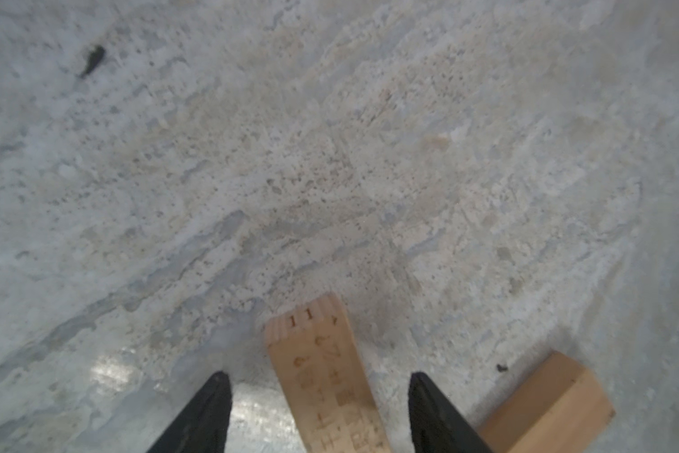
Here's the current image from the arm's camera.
the small natural-wood block at (307, 336) offset from gripper (L/R): 0.4 centimetres to the left
